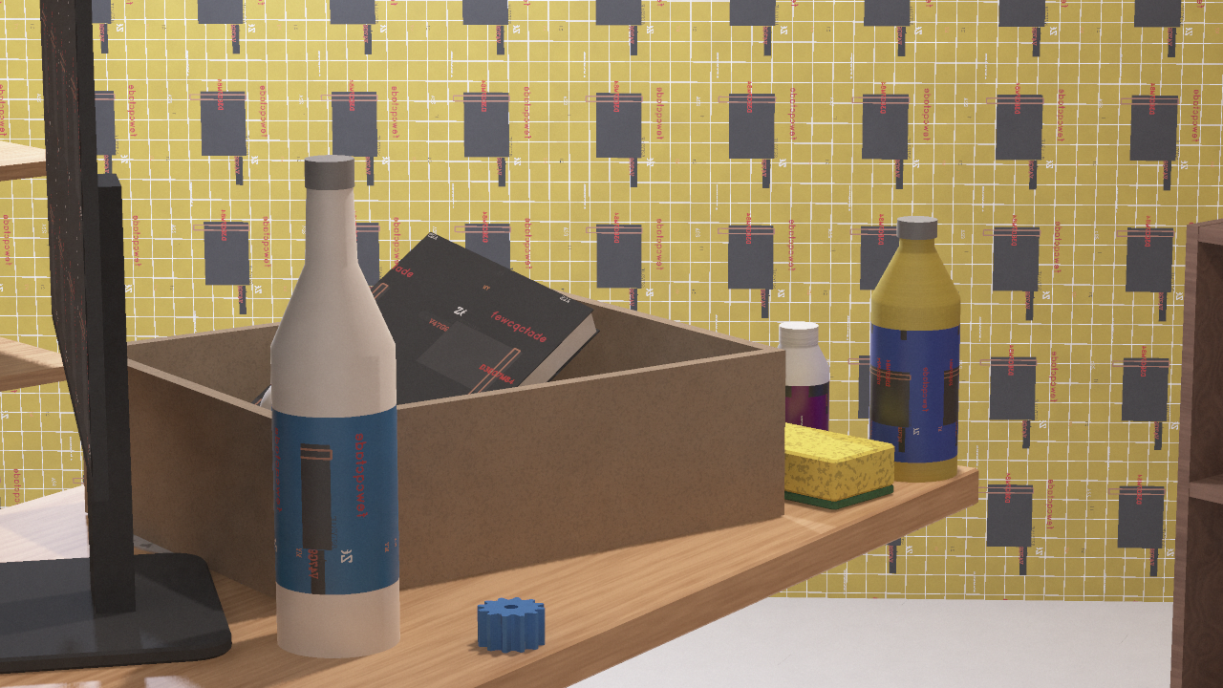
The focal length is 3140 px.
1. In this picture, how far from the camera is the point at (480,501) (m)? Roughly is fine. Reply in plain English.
Maybe 2.1 metres.
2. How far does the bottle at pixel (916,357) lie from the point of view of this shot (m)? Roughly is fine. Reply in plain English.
It's roughly 2.3 metres from the lens.
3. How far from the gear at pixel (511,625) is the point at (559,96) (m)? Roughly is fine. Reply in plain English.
Around 3.2 metres, point to point.
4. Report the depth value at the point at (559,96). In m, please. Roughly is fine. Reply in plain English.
It's roughly 5.0 metres from the lens.
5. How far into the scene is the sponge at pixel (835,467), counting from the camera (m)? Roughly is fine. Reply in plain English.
Estimated at 2.2 metres.
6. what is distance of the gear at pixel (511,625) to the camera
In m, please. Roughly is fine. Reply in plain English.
It's 1.9 metres away.
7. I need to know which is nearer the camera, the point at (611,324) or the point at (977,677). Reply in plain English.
Pretty sure it's the point at (611,324).
